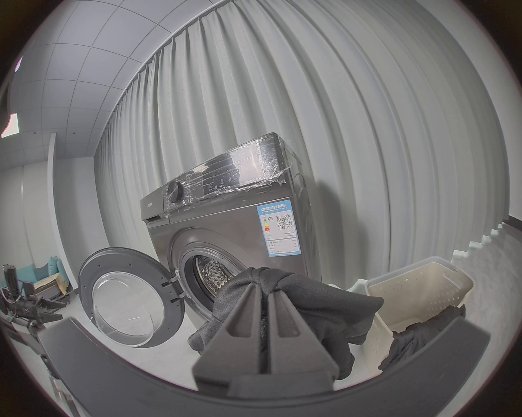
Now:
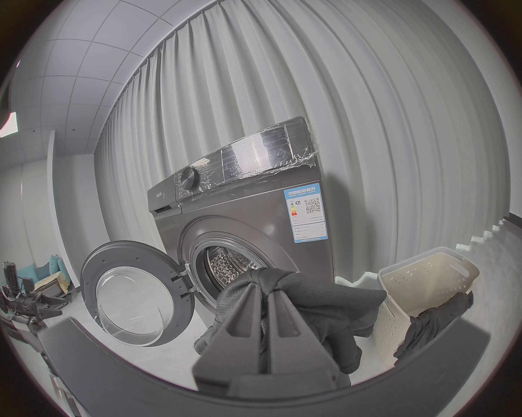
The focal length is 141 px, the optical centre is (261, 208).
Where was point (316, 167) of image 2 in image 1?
[286, 184]
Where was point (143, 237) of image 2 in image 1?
[140, 242]
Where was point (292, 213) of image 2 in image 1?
[265, 229]
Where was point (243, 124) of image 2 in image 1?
[235, 132]
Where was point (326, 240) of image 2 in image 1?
[300, 254]
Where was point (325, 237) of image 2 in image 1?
[298, 252]
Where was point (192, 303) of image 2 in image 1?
[181, 307]
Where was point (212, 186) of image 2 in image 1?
[194, 200]
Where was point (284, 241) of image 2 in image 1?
[260, 255]
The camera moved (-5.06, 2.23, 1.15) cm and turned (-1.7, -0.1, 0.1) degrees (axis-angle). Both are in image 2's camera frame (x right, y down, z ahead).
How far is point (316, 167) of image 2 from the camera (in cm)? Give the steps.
Match in image 1: (286, 184)
Lens distortion: small
Corrected for the turn = (286, 184) rotated by (1.7, 0.1, -0.1) degrees = (286, 180)
Disparity in x = 286 − 316 = -30 px
Pixels from centre = 286 − 261 = 25 px
Depth = (focal length × move right − pixels from centre × move ahead) / disparity = (141 × (-5.06) − 25 × 1.15) / (-30) = (-713.46 − 28.75) / (-30) = -742.21 / (-30) = 24.7 cm
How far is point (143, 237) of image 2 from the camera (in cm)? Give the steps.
Match in image 1: (140, 242)
Lens distortion: too large to triangulate
Estimated depth ≈ 148.3 cm
